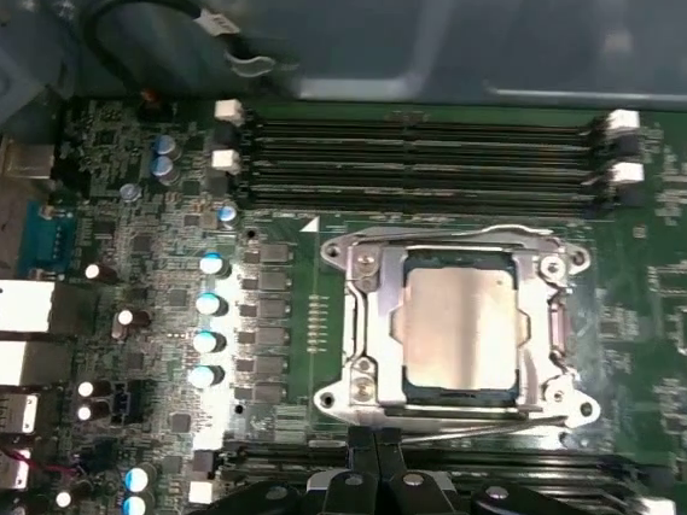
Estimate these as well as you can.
[request] How far is the surface at (681, 360) from the surface at (429, 428) (mm)?
[reply] 98
[request] Give me the range from the camera to the surface at (429, 428). [mm]
[reply] 171
[request] Find the depth of the surface at (82, 112). [mm]
[reply] 197
